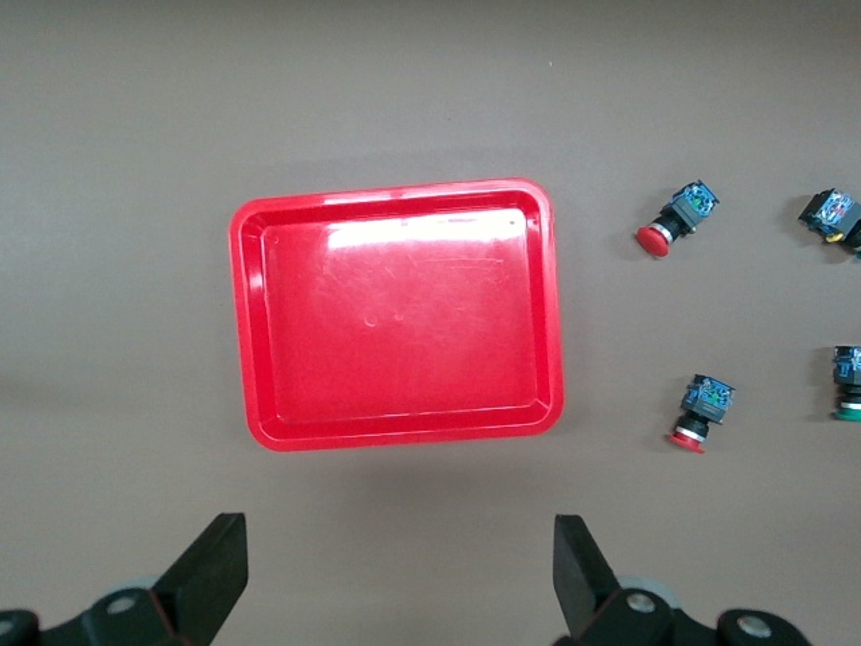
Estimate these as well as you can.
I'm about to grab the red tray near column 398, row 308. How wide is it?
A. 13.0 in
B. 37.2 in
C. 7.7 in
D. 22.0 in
A
